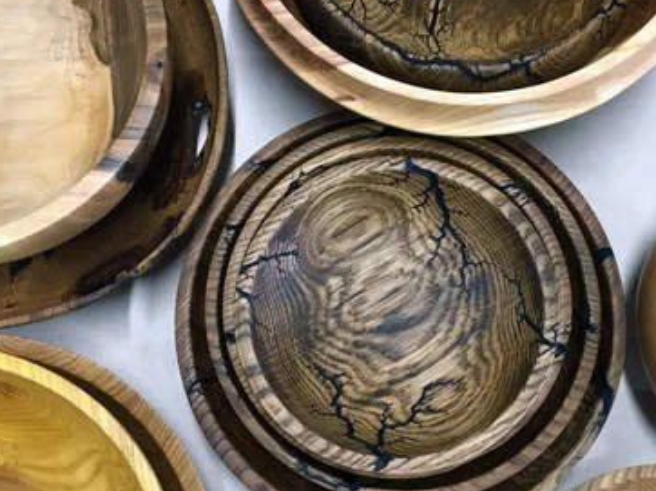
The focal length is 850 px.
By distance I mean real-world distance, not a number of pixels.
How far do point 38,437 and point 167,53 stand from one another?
303 millimetres

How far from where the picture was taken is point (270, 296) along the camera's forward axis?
2.20 feet

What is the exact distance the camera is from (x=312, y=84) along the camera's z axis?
59cm

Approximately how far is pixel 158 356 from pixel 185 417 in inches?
2.3

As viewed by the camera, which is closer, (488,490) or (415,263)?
(488,490)

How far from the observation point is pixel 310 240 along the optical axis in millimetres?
696

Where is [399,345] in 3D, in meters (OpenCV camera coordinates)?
(0.06, 0.08, 0.69)

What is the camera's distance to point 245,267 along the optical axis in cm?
63

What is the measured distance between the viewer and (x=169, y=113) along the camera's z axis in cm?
68

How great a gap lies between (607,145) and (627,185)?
0.13ft

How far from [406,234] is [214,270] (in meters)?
0.17

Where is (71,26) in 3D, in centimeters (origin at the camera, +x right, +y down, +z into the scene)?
(-21, -18, 72)

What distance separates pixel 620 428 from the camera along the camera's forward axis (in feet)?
2.28

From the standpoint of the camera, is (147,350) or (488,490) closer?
(488,490)

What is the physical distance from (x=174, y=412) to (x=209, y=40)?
31 cm

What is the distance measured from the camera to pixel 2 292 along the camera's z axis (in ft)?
2.17

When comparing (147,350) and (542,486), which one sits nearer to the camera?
(542,486)

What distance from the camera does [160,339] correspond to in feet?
2.42

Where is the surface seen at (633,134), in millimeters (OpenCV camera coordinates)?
(276, -100, 752)

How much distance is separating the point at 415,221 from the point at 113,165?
25 centimetres

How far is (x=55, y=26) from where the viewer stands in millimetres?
728
